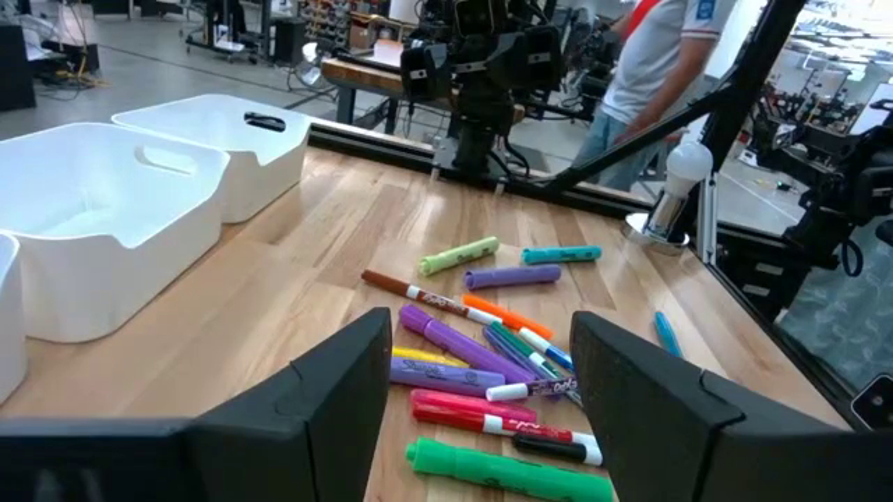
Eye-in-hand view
Question: Quick one: fingertip distance to the green marker at 484,246? Roughly is fine.
Answer: ~41 cm

Question: By how much should the gripper move forward to bring its tips level with the red marker at 469,420? Roughly is fine.
Answer: ~14 cm

Question: Along the line the hand is pointing, how far ahead of the fingertips does the purple marker at 420,322 lie? Roughly is fine.
Answer: ~23 cm

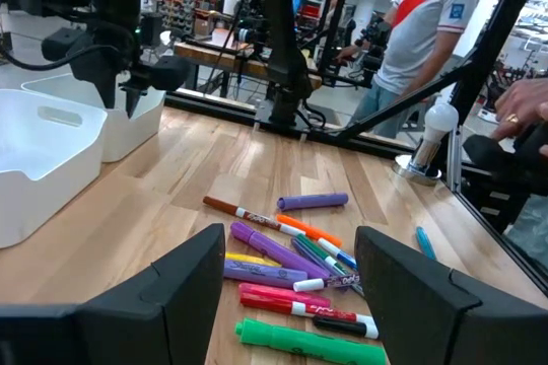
Question: Quick one: fingertip distance to the purple marker at 252,237? Roughly is fine.
Answer: ~26 cm

Question: By how much should the gripper move forward to bring its tips level with the red marker at 275,304? Roughly is fine.
Answer: ~14 cm

Question: Along the line the hand is pointing, how far ahead of the fingertips does the green marker at 336,350 lie? Roughly is fine.
Answer: ~10 cm

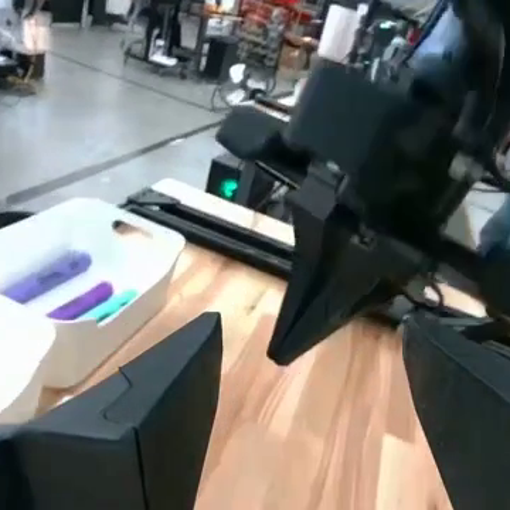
Question: Quick one: fingertip distance to the purple marker at 99,292? Roughly is fine.
Answer: ~42 cm

